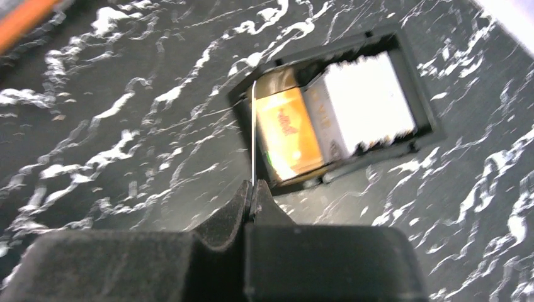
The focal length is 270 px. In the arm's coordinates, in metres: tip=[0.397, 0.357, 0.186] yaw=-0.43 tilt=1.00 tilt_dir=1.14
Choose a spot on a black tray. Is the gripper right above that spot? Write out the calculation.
Black tray: at (423, 104)
Going straight down, the gripper lands at: (258, 187)
Error right in the image ≈ 0.162 m
Error up in the image ≈ 0.080 m
Image right, in the arm's axes = (cos(yaw), sin(yaw)) = (cos(-0.43), sin(-0.43)) = (0.909, -0.417)
Image up, in the arm's axes = (-sin(yaw), cos(yaw)) = (0.417, 0.909)
Move = error right × image right + error up × image up = 0.162 × (0.909, -0.417) + 0.080 × (0.417, 0.909) = (0.181, 0.005) m
Target = tip + move = (0.397, 0.357) + (0.181, 0.005) = (0.578, 0.362) m
Distance to move = √(0.181² + 0.005²) = 0.181 m
Lined up (within 0.02 m)? 0.181 ≥ 0.02, so no
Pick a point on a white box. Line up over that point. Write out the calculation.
White box: at (371, 100)
Going straight down, the gripper lands at: (258, 187)
Error right in the image ≈ 0.113 m
Error up in the image ≈ 0.084 m
Image right, in the arm's axes = (cos(yaw), sin(yaw)) = (cos(-0.43), sin(-0.43)) = (0.909, -0.417)
Image up, in the arm's axes = (-sin(yaw), cos(yaw)) = (0.417, 0.909)
Move = error right × image right + error up × image up = 0.113 × (0.909, -0.417) + 0.084 × (0.417, 0.909) = (0.138, 0.029) m
Target = tip + move = (0.397, 0.357) + (0.138, 0.029) = (0.535, 0.386) m
Distance to move = √(0.138² + 0.029²) = 0.141 m
Lined up to begin with (within 0.02 m)? 0.141 ≥ 0.02, so no
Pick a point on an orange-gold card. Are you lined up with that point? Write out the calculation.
Orange-gold card: at (286, 132)
Going straight down, the gripper lands at: (258, 187)
Error right in the image ≈ 0.033 m
Error up in the image ≈ 0.062 m
Image right, in the arm's axes = (cos(yaw), sin(yaw)) = (cos(-0.43), sin(-0.43)) = (0.909, -0.417)
Image up, in the arm's axes = (-sin(yaw), cos(yaw)) = (0.417, 0.909)
Move = error right × image right + error up × image up = 0.033 × (0.909, -0.417) + 0.062 × (0.417, 0.909) = (0.056, 0.043) m
Target = tip + move = (0.397, 0.357) + (0.056, 0.043) = (0.453, 0.400) m
Distance to move = √(0.056² + 0.043²) = 0.071 m
Lined up (within 0.02 m)? 0.071 ≥ 0.02, so no
